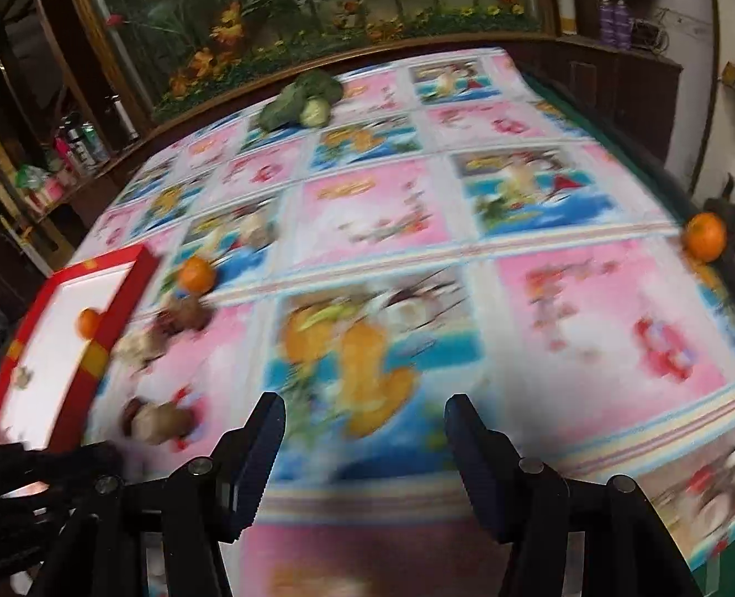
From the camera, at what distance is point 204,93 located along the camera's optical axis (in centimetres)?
111.7

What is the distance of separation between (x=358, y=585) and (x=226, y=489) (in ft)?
0.305

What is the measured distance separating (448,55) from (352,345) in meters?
0.535

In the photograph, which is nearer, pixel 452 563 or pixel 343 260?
pixel 452 563

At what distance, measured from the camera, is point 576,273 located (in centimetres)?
18.3

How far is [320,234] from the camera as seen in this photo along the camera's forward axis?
0.265 meters

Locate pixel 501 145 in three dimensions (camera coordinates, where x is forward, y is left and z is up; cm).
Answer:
(30.0, -13.5, 15.5)

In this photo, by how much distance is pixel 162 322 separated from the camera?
228 millimetres

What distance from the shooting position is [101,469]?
0.429ft

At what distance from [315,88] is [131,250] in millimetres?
331

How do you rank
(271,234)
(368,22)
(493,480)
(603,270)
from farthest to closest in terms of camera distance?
1. (368,22)
2. (271,234)
3. (603,270)
4. (493,480)

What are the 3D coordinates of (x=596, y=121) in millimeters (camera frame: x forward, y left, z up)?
(301, -277, 217)

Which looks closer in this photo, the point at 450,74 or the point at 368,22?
the point at 450,74

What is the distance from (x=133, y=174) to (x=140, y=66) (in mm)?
529

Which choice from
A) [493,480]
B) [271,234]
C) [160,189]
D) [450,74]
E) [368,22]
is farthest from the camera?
[368,22]

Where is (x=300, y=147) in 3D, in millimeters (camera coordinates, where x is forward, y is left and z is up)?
(404, 86, 196)

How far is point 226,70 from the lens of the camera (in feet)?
3.510

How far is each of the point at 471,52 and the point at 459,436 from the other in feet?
1.982

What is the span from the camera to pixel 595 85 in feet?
2.986

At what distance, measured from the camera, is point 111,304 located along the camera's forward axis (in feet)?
0.801

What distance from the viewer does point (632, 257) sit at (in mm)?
179

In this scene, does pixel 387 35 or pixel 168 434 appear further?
pixel 387 35
